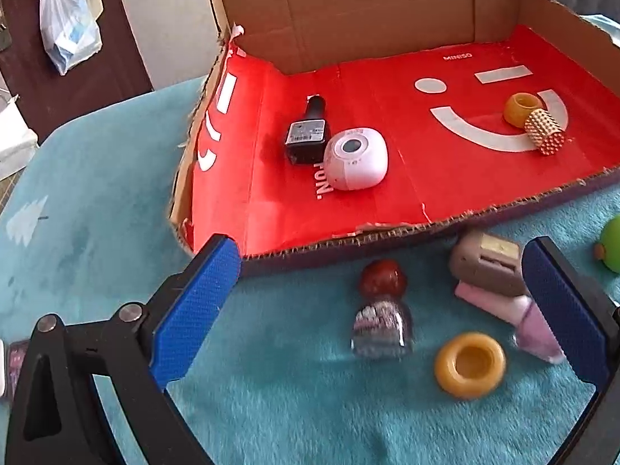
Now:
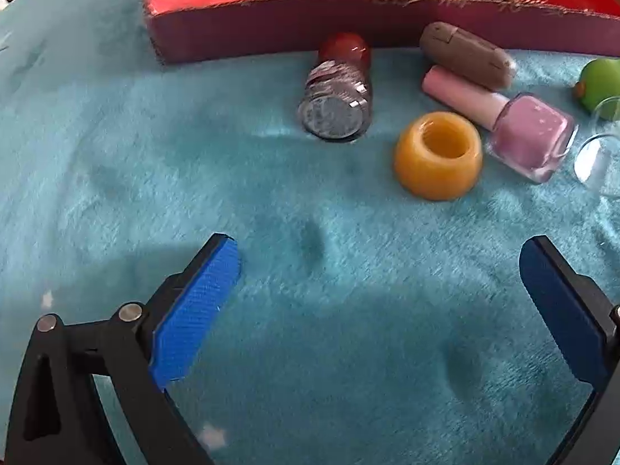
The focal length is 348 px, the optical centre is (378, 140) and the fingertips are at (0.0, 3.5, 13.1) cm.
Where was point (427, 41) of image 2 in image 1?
[455, 268]
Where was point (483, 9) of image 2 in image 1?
[505, 212]
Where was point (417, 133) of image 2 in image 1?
[451, 361]
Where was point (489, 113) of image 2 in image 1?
[513, 316]
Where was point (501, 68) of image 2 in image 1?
[521, 286]
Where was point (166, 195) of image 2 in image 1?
[256, 414]
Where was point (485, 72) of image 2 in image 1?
[508, 287]
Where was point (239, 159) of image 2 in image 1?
[309, 383]
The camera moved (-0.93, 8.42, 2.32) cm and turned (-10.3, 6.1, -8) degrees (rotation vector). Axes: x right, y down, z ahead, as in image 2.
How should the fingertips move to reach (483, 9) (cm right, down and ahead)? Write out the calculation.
Match in image 1: (505, 212)
Lens distortion: too large to triangulate
Depth ≈ 17.2 cm
Right of the camera ≈ 5.7 cm
Down from the camera ≈ -7.1 cm
From the fingertips = (right, down, depth) − fingertips = (5.7, -7.1, 17.2) − (0.0, 3.5, 13.1) = (5.7, -10.6, 4.1) cm
Is that point where the fingertips would close? no
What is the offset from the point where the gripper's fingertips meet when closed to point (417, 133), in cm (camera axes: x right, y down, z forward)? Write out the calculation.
Match in image 1: (451, 361)
Lens distortion: too large to triangulate
Depth ≈ 13.5 cm
Right of the camera = (x − centre x) × depth / focal length = (417 − 378) × 13.5 / 348 = 1.5 cm
Down from the camera = (y − centre y) × depth / focal length = (133 − 140) × 13.5 / 348 = -0.3 cm
From the fingertips = (right, down, depth) − fingertips = (1.5, -0.3, 13.5) − (0.0, 3.5, 13.1) = (1.5, -3.8, 0.4) cm
Is that point where the fingertips would close? no
